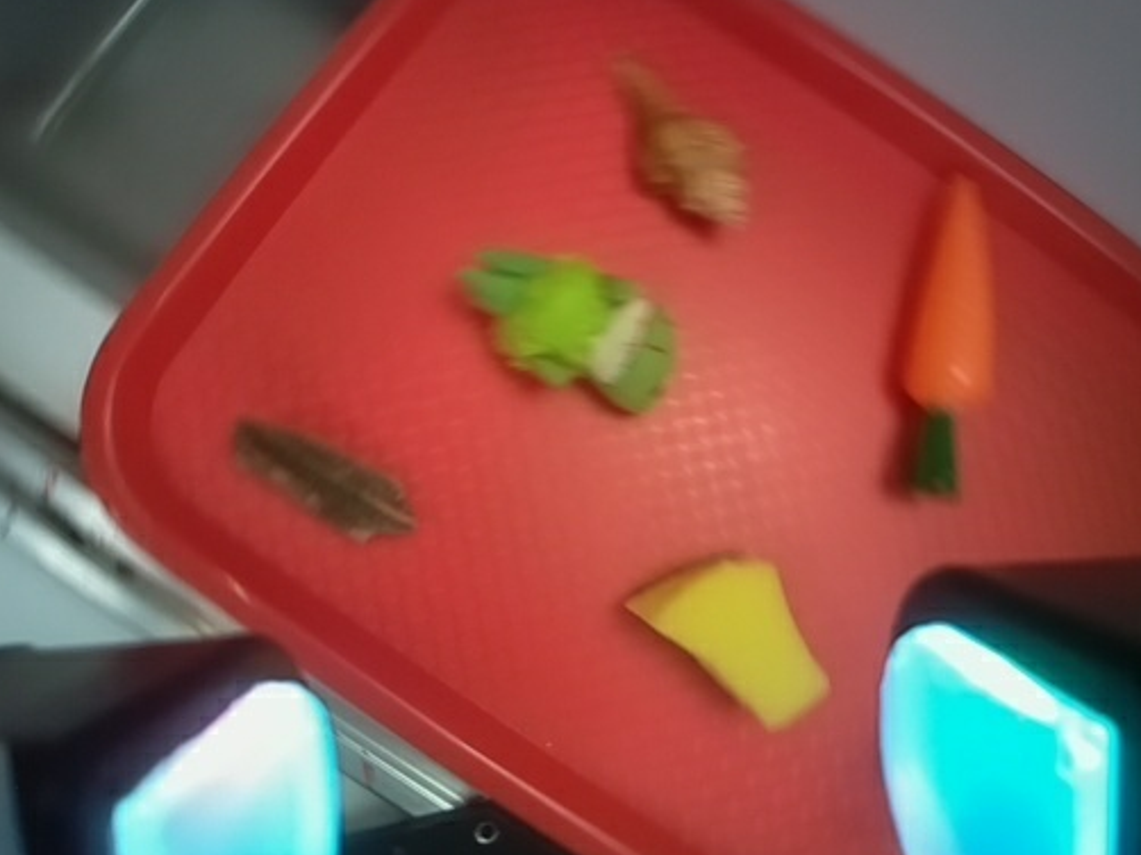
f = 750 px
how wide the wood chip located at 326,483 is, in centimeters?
2.3 cm
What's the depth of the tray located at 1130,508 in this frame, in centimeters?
28.6 cm
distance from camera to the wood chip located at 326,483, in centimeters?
24.1 cm
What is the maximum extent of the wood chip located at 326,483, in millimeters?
65 mm
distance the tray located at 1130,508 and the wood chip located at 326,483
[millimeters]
302 mm
